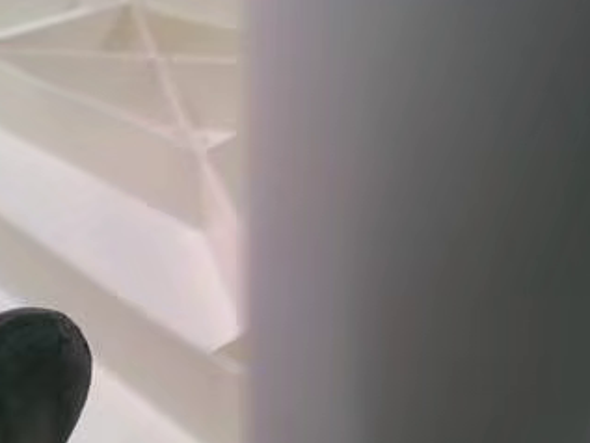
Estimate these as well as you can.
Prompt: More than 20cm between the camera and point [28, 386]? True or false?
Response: False

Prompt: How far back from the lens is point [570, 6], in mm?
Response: 49mm

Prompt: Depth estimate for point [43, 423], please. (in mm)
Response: 75mm

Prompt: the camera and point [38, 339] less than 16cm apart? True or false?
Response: True

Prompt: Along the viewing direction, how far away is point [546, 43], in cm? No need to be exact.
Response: 5cm

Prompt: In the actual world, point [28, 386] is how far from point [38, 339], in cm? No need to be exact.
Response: 1cm

